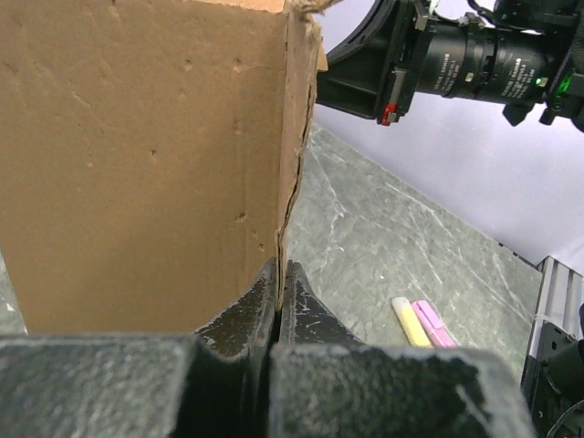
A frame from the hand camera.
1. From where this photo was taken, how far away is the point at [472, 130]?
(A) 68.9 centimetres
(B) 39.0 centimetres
A
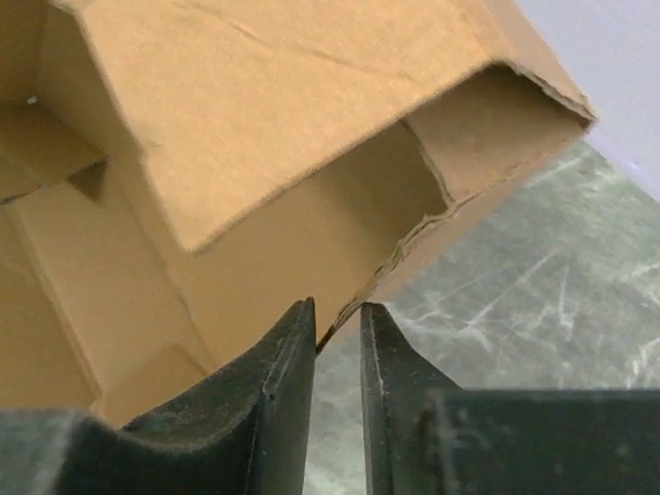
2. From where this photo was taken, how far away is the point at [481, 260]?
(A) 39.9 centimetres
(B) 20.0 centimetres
A
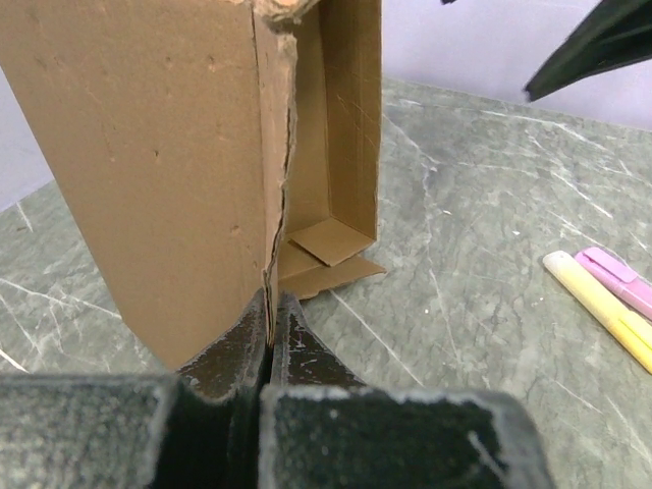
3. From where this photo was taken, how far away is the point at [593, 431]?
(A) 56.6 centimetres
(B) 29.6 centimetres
B
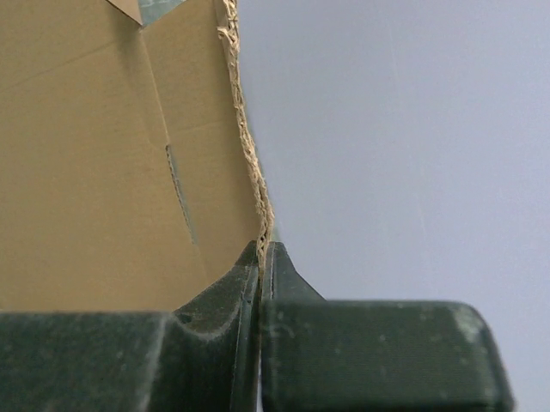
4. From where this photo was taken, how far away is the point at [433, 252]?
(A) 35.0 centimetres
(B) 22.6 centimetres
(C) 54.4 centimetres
C
